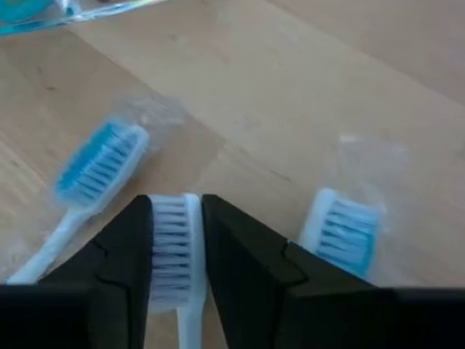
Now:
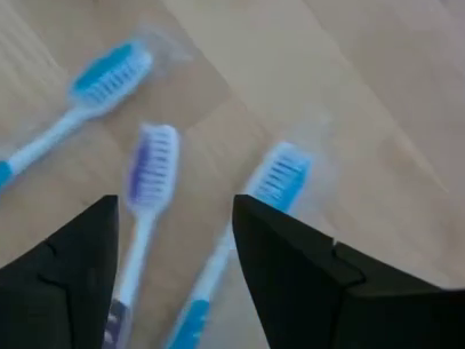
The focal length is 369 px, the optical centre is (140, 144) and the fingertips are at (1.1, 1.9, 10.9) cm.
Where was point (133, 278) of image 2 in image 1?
out of view
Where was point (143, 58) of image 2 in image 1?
[132, 135]
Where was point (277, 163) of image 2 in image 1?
[326, 222]
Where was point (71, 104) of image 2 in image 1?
[62, 210]
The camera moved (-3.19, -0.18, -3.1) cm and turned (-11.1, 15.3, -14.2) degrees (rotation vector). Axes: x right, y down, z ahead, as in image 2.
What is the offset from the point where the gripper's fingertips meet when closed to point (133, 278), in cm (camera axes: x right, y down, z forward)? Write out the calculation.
Same point in image 1: out of view, so can't triangulate
Depth ≈ 13.6 cm
Right of the camera = (x − centre x) × depth ÷ focal length = (133 − 140) × 13.6 ÷ 369 = -0.3 cm
Down from the camera = (y − centre y) × depth ÷ focal length = (278 − 144) × 13.6 ÷ 369 = 4.9 cm
Offset = (right, down, depth) − fingertips = (-0.3, 4.9, 13.6) − (1.1, 1.9, 10.9) = (-1.4, 3.0, 2.7) cm
Between the fingers? no
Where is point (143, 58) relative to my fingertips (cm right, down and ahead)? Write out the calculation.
Same point in image 1: (132, 135)
Lens distortion: small
Corrected for the turn = (132, 135) rotated by (11.1, -15.3, 14.2) degrees = (42, 46)
Shift in x = 42 − 143 = -101 px
Pixels from centre = 42 − 140 = -98 px
Depth = (focal length × move right − pixels from centre × move ahead) ÷ shift = (369 × (-3.19) − (-98) × (-3.1)) ÷ (-101) = (-1177.11 − 303.8) ÷ (-101) = -1480.91 ÷ (-101) = 14.7 cm
Right of the camera = (x − centre x) × depth ÷ focal length = (143 − 140) × 14.7 ÷ 369 = 0.1 cm
Down from the camera = (y − centre y) × depth ÷ focal length = (58 − 144) × 14.7 ÷ 369 = -3.4 cm
Offset = (right, down, depth) − fingertips = (0.1, -3.4, 14.7) − (1.1, 1.9, 10.9) = (-1.0, -5.3, 3.8) cm
Between the fingers? no
